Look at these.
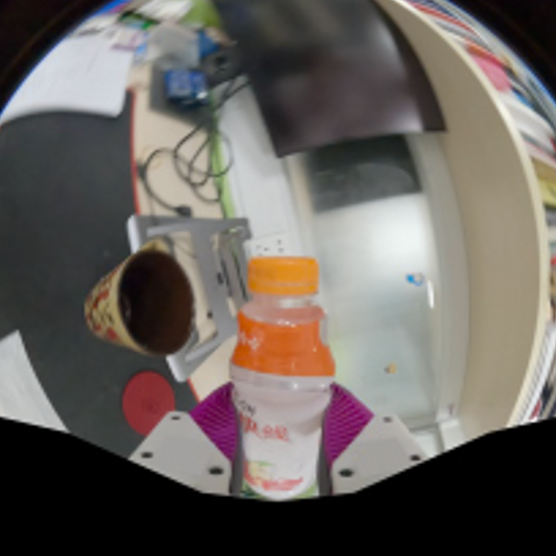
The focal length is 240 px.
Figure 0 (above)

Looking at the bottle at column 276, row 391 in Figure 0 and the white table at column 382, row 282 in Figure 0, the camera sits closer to the bottle.
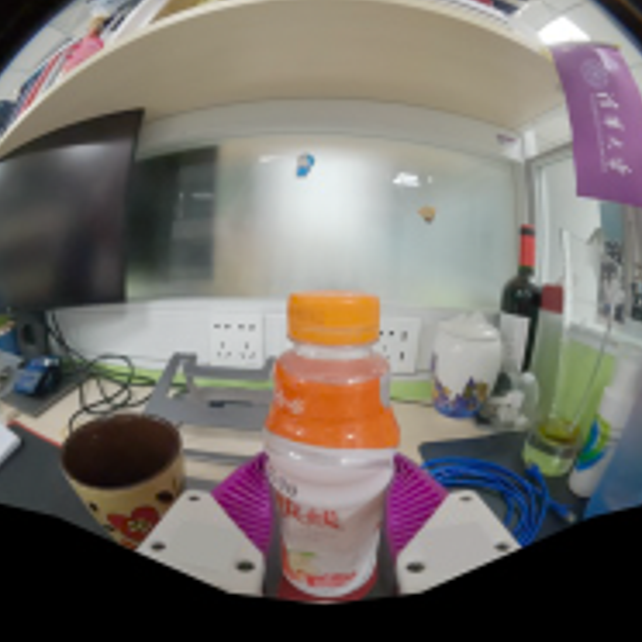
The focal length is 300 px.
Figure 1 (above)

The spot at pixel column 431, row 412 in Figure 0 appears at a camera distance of 43 cm.
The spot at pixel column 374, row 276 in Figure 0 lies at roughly 43 cm from the camera.
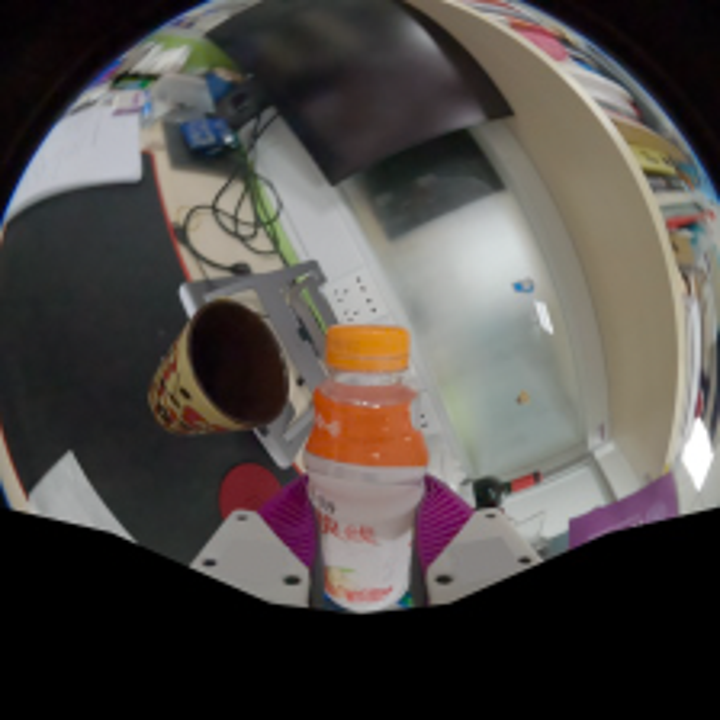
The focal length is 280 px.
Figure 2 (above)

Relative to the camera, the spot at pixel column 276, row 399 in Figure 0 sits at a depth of 9 cm.
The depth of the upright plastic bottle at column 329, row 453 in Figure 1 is 9 cm.
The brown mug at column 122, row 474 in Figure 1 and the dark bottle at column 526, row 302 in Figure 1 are 51 cm apart.
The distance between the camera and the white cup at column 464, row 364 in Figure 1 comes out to 34 cm.
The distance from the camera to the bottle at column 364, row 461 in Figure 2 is 9 cm.
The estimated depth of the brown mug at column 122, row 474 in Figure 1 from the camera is 17 cm.
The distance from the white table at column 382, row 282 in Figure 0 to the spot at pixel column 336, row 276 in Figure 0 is 9 cm.
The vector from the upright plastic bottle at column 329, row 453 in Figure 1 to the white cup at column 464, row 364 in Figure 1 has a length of 30 cm.
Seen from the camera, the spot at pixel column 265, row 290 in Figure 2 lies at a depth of 32 cm.
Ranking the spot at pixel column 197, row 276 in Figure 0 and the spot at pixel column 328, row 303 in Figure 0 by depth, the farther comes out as the spot at pixel column 328, row 303 in Figure 0.
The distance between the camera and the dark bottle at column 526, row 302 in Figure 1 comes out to 36 cm.
